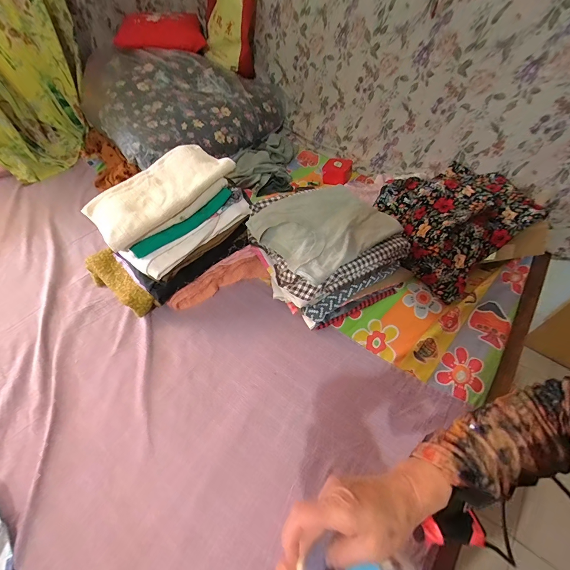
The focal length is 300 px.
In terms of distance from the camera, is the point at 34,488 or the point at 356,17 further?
the point at 356,17

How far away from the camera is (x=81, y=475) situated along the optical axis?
53.7cm

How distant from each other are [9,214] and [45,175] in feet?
0.96

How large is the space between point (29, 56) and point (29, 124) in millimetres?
268

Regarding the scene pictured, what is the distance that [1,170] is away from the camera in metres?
1.17

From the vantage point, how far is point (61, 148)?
1316 millimetres

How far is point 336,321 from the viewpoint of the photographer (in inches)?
29.23

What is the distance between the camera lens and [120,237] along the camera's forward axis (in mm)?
606

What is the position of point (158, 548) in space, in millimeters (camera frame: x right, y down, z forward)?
(-204, 424, 478)

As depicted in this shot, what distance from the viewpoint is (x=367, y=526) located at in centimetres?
26.8

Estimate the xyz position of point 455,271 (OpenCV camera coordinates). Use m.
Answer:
(0.467, -0.037, 0.810)

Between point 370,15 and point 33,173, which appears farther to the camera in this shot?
point 33,173

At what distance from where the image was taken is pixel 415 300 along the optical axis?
80.3 centimetres

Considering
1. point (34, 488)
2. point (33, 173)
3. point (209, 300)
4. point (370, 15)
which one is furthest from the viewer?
point (33, 173)

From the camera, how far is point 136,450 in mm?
561

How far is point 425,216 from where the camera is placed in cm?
84.4

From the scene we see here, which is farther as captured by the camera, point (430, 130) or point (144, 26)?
point (144, 26)

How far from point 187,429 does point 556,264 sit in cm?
148.7

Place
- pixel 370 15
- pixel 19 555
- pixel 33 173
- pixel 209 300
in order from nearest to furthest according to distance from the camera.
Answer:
pixel 19 555 < pixel 209 300 < pixel 370 15 < pixel 33 173

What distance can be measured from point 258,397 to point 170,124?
1.04 meters

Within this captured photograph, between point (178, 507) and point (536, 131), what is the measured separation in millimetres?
1393

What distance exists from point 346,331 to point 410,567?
0.43 meters

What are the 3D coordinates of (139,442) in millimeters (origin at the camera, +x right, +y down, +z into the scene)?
(-279, 303, 569)
